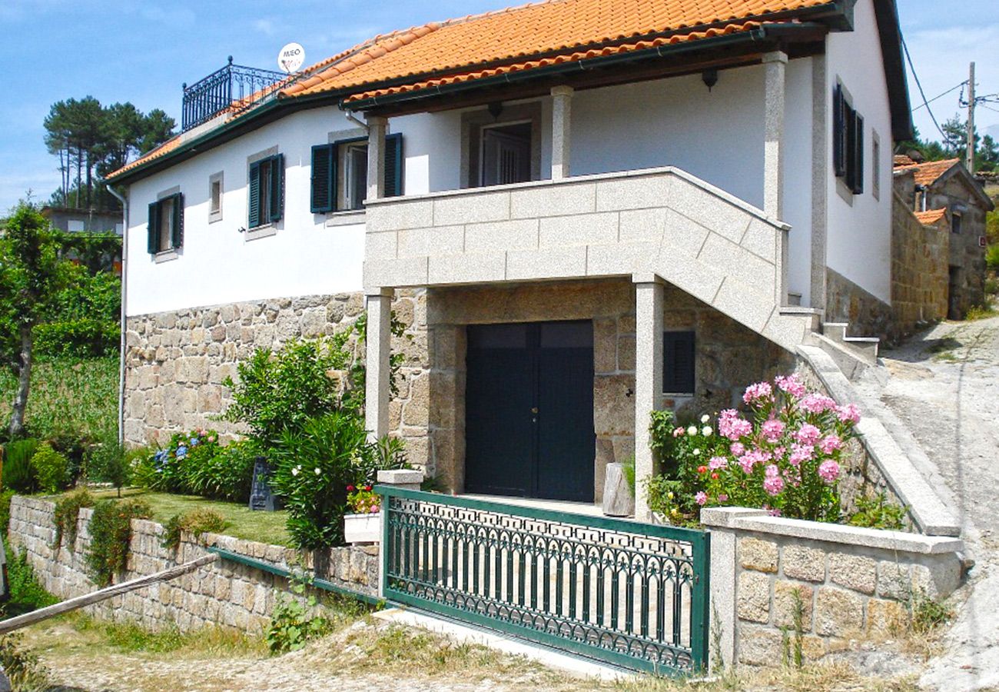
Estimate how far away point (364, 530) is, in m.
10.18
